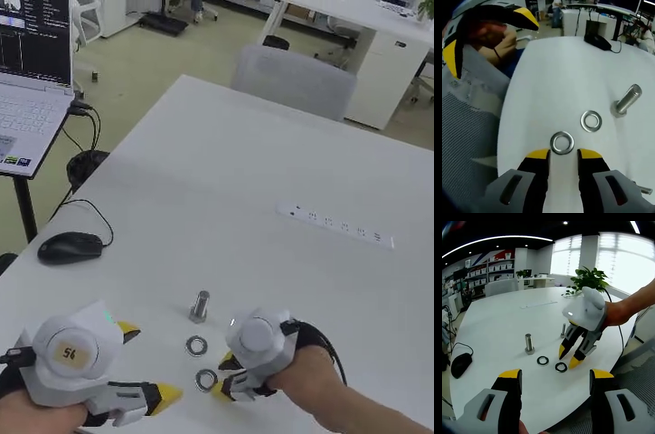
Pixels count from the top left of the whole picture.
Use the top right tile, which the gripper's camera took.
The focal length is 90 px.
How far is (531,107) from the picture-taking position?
171mm

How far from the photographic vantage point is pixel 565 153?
123 mm

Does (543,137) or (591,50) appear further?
(591,50)

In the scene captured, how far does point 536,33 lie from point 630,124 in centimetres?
349.8

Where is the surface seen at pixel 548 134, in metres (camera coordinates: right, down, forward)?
(0.000, 0.043, 0.143)

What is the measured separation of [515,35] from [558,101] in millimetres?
685

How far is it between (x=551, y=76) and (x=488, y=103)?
0.153 m

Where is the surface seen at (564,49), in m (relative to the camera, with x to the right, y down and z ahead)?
(0.046, -0.182, 0.254)

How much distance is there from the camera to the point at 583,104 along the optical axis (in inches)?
6.13

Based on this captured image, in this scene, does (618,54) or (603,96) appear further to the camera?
(618,54)

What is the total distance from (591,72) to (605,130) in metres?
0.134

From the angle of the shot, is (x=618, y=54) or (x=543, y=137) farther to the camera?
(x=618, y=54)

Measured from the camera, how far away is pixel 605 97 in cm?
15.4

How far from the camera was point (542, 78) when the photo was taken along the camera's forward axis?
20.1cm

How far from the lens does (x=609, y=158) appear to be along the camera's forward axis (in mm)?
105

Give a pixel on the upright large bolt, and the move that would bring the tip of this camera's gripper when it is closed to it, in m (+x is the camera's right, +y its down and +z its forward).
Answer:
[627, 101], offset (0.091, -0.072, -0.025)

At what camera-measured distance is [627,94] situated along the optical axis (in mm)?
95

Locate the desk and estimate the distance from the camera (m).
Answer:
[561, 71], 0.203 m

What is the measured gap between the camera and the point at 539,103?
0.564 ft
